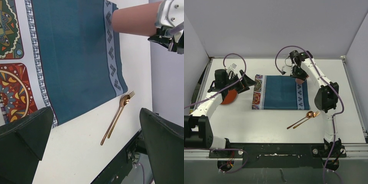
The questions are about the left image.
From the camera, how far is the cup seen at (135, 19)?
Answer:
about 14.9 inches
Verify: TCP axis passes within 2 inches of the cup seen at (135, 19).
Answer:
nope
